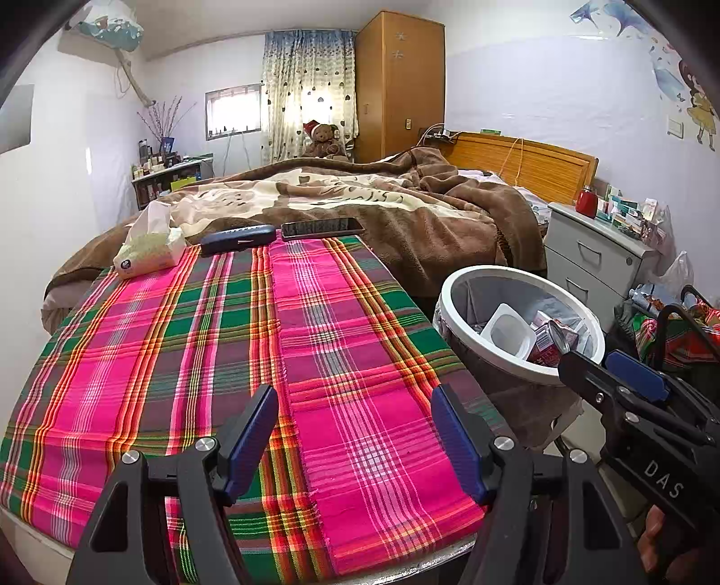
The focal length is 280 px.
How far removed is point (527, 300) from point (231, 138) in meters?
2.831

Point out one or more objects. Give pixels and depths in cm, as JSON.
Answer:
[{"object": "white-rimmed trash bin", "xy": [495, 271], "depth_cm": 39.9}, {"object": "brown blanket", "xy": [428, 216], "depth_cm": 78.3}, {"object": "tissue pack", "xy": [151, 252], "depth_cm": 38.7}, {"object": "dark case", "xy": [237, 239], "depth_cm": 45.7}, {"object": "plaid tablecloth", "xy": [180, 338], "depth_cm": 26.8}, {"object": "phone", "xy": [322, 227], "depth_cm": 51.9}]

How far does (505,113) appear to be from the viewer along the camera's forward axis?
3.884 feet

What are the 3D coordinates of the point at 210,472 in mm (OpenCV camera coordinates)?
(-43, 45, 63)

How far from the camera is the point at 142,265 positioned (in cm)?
38.8

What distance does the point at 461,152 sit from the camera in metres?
1.594

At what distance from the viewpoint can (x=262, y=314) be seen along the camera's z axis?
0.304m

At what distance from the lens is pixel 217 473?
63 mm

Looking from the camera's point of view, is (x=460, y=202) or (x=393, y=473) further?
(x=460, y=202)

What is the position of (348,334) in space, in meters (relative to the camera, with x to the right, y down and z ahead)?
(-0.009, 0.018, 0.278)

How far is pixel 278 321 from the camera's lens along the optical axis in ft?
0.959

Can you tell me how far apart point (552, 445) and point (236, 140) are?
3.133 metres

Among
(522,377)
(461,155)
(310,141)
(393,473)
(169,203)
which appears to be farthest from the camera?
(310,141)

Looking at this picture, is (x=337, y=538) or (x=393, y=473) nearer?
(x=337, y=538)

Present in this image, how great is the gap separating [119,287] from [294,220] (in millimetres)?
455

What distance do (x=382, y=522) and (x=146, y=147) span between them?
3.051m

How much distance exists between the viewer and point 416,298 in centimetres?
79.2

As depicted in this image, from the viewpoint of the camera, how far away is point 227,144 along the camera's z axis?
82.87 inches
